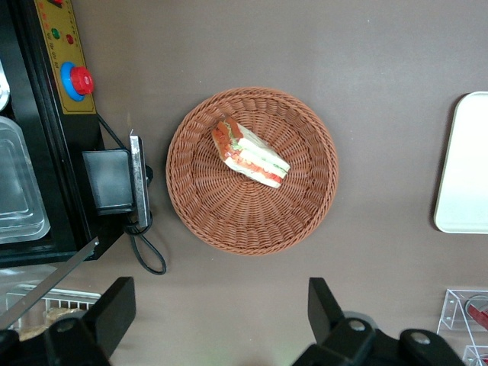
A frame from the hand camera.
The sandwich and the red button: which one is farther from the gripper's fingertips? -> the red button
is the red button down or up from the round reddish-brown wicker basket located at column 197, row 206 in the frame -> up
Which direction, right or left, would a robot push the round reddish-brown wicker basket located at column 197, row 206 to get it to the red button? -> left
